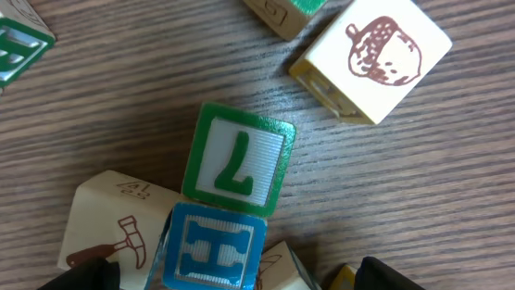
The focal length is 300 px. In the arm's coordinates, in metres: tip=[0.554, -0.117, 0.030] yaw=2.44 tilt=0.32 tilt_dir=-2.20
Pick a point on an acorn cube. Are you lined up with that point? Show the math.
Acorn cube: pixel (382, 56)
Where the gripper would land: (222, 270)
Offset right in the image ≈ 0.045 m
Offset up in the image ≈ 0.067 m
Image right, in the arm's axes = (cos(yaw), sin(yaw)) = (cos(2.44), sin(2.44)) = (-0.764, 0.645)
Image up, in the arm's axes = (-sin(yaw), cos(yaw)) = (-0.645, -0.764)
Move = offset right * image right + offset up * image up = 0.045 * (-0.764, 0.645) + 0.067 * (-0.645, -0.764) = (-0.078, -0.022) m
Target = tip + move = (0.554, -0.117) + (-0.078, -0.022) = (0.476, -0.139) m
Distance to move = sqrt((-0.078)^2 + (-0.022)^2) = 0.081 m
Lined up (within 0.02 m)? 0.081 >= 0.02, so no
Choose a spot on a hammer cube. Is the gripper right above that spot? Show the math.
Hammer cube: pixel (114, 242)
Where the gripper would land: (222, 270)
Offset right in the image ≈ -0.035 m
Offset up in the image ≈ 0.009 m
Image right, in the arm's axes = (cos(yaw), sin(yaw)) = (cos(2.44), sin(2.44)) = (-0.764, 0.645)
Image up, in the arm's axes = (-sin(yaw), cos(yaw)) = (-0.645, -0.764)
Move = offset right * image right + offset up * image up = -0.035 * (-0.764, 0.645) + 0.009 * (-0.645, -0.764) = (0.021, -0.029) m
Target = tip + move = (0.554, -0.117) + (0.021, -0.029) = (0.575, -0.146) m
Distance to move = sqrt(0.021^2 + (-0.029)^2) = 0.036 m
Lined up (within 0.02 m)? 0.036 >= 0.02, so no
